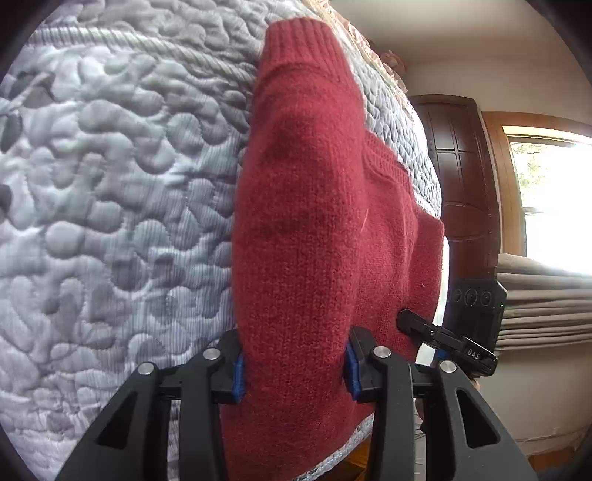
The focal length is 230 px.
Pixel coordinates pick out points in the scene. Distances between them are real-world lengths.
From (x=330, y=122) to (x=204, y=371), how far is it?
0.117m

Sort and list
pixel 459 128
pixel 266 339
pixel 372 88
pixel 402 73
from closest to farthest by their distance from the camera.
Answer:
pixel 266 339 < pixel 372 88 < pixel 459 128 < pixel 402 73

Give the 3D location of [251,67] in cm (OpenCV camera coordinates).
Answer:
(-3.1, -12.6, 11.5)

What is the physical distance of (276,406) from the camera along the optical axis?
0.274 feet

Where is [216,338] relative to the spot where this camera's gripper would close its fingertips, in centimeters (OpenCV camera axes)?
(-5.5, 2.5, 1.1)

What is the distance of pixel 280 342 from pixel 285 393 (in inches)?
0.96

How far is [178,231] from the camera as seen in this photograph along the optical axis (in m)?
0.118

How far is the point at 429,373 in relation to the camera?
0.071m

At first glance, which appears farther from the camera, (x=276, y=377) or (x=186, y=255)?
(x=186, y=255)

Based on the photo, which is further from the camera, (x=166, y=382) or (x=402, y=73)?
(x=402, y=73)

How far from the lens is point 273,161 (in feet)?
0.307

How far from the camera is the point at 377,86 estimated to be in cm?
20.5

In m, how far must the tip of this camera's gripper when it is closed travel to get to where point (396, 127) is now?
0.259

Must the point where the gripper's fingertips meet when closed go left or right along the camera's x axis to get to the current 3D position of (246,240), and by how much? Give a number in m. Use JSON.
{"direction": "left", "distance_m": 0.021}

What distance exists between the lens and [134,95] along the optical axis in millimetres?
74

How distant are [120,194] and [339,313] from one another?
0.120 m

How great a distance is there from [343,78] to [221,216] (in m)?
0.116

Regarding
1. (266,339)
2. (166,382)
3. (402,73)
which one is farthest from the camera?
(402,73)

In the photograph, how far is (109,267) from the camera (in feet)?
0.291

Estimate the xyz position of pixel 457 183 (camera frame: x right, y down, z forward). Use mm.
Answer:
(930, -393, 1025)

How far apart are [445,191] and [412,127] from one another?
3.321ft

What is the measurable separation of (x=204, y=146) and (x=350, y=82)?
3.91 inches

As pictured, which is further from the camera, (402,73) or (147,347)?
(402,73)

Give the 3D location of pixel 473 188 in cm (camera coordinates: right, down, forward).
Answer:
(102.9, -37.0, 98.5)

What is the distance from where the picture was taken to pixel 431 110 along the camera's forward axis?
1079 millimetres

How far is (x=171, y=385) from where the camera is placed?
0.063 metres

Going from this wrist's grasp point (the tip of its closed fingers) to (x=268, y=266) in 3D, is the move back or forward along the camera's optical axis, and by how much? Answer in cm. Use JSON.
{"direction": "back", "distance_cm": 4.0}
